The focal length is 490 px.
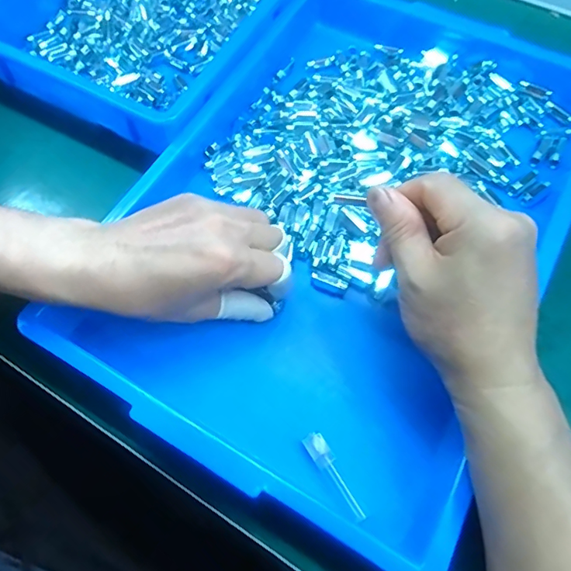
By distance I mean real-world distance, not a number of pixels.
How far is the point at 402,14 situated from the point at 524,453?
400 mm

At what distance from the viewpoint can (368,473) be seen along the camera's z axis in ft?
1.013

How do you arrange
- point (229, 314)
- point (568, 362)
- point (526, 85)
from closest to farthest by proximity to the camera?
point (229, 314), point (568, 362), point (526, 85)

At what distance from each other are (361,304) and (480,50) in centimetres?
26.8

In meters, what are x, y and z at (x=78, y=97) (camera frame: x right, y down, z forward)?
(-0.177, -0.161, 0.401)

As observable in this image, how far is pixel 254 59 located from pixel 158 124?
115mm

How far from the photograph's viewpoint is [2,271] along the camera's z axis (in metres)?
0.269

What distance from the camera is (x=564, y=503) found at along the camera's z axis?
0.241 metres

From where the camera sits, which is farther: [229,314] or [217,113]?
[217,113]

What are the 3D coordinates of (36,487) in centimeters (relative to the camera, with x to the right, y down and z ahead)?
(-23.9, 19.3, 45.5)

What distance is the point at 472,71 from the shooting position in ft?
1.463

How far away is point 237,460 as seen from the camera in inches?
11.10

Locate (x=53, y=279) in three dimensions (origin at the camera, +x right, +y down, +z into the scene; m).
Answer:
(-0.134, -0.003, 0.271)

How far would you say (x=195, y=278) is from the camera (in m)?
0.286

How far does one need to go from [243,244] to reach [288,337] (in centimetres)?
8.8

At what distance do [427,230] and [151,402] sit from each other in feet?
0.619

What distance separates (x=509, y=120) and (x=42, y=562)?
1.872ft

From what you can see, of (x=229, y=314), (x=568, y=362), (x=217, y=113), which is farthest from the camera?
(x=217, y=113)

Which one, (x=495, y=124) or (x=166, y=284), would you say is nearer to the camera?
(x=166, y=284)

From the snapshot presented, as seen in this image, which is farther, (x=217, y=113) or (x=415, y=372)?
(x=217, y=113)

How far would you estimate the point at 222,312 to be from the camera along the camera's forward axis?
1.069 ft

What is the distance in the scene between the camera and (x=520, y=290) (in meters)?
0.256

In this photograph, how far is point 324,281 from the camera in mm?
364
